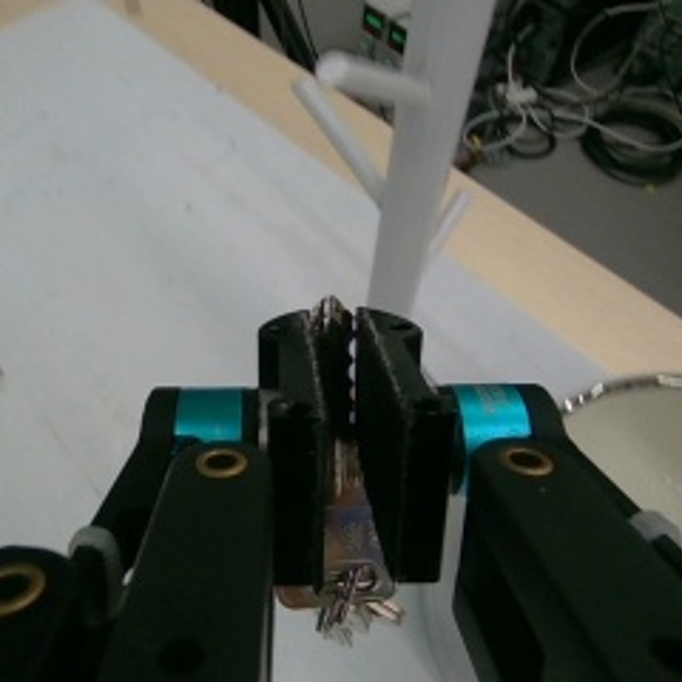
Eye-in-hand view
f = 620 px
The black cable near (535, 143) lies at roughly 138 cm from the camera.
